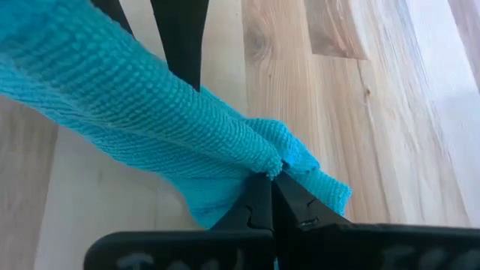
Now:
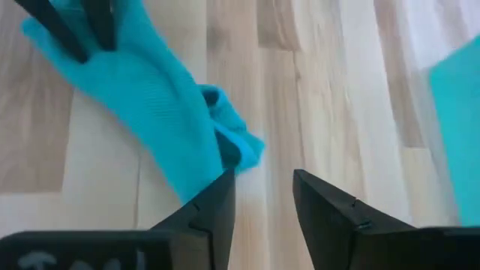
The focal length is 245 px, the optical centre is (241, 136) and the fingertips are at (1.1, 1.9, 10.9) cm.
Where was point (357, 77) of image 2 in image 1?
[442, 90]
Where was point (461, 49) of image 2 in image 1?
out of view
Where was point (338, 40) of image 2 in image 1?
[412, 42]
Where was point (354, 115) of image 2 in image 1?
[445, 143]
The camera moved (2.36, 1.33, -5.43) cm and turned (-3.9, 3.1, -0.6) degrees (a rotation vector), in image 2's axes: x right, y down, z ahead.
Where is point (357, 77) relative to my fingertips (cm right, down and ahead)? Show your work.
Match in image 1: (442, 90)
Lens distortion: small
Without the rotation = (442, 90) rotated by (3.9, -3.1, 0.6) degrees = (424, 77)
Shift in x = 424 - 357 = 67 px
Pixels from centre = 424 - 241 = 183 px
Depth = (focal length × move right - pixels from centre × move ahead) / shift = (245 × 2.36 - 183 × (-5.43)) / 67 = (578.2 - (-993.69)) / 67 = 1571.89 / 67 = 23.5 cm
Right of the camera = (x - centre x) × depth / focal length = (357 - 241) × 23.5 / 245 = 11.1 cm
Down from the camera = (y - centre y) × depth / focal length = (77 - 136) × 23.5 / 245 = -5.7 cm
Offset = (right, down, depth) - fingertips = (11.1, -5.7, 23.5) - (1.1, 1.9, 10.9) = (10.0, -7.6, 12.6) cm
Between the fingers? no
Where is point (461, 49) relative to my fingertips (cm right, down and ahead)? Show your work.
Match in image 1: out of view, so can't triangulate
Estimated depth ≈ 22.3 cm
Right of the camera ≈ 20.4 cm
Down from the camera ≈ -8.0 cm
Offset = (right, down, depth) - fingertips = (20.4, -8.0, 22.3) - (1.1, 1.9, 10.9) = (19.3, -9.9, 11.4) cm
Between the fingers? no
